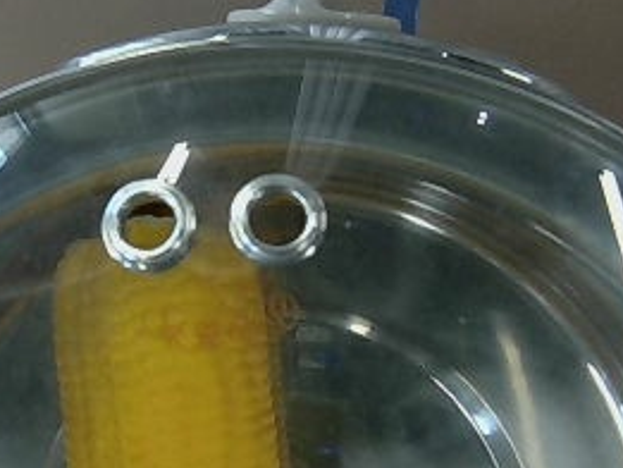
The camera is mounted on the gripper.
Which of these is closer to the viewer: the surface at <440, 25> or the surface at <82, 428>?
The surface at <82, 428>.

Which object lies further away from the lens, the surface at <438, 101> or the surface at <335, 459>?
The surface at <335, 459>.

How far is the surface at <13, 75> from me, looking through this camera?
335 millimeters.

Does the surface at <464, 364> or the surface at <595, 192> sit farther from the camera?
The surface at <464, 364>.

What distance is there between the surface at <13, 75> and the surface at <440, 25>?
130 millimeters.

